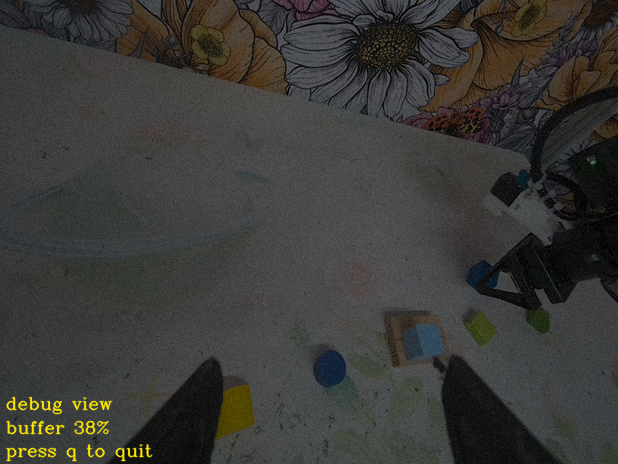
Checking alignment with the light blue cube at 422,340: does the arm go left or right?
right

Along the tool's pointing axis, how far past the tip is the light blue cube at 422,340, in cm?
17.0 cm

